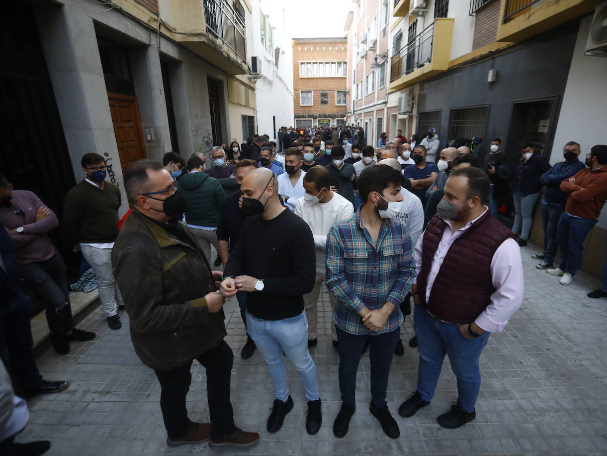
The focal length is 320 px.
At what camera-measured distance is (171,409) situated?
220cm

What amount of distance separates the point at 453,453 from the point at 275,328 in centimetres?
159

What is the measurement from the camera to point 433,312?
2256 mm

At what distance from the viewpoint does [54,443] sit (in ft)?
8.13

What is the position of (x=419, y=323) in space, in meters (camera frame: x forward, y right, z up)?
(2.48, 0.93, -0.76)

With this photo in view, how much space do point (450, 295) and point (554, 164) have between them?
542cm

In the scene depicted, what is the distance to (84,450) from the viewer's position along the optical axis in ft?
7.92

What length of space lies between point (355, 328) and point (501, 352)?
6.87 feet

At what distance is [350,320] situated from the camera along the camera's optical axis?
2.19 metres

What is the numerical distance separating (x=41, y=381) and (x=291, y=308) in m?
2.50

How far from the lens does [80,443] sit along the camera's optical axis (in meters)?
2.47

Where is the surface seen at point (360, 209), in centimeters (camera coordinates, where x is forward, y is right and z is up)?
(216, 39, 13)

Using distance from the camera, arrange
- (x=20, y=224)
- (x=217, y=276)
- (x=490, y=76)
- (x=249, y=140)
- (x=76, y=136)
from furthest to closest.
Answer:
1. (x=249, y=140)
2. (x=490, y=76)
3. (x=76, y=136)
4. (x=20, y=224)
5. (x=217, y=276)

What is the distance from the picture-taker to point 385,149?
8725 mm

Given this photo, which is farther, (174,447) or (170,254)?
(174,447)

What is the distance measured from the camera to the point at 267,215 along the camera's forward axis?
2069mm

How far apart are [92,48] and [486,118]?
854 centimetres

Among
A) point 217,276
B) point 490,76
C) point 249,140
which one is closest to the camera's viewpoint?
point 217,276

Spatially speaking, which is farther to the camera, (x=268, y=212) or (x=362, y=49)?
(x=362, y=49)

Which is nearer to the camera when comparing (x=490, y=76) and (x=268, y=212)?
(x=268, y=212)

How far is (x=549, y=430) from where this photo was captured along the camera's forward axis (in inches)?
93.4

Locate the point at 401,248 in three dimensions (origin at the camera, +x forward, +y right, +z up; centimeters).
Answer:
(209, 66, -13)

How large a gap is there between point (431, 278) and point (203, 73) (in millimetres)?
9849
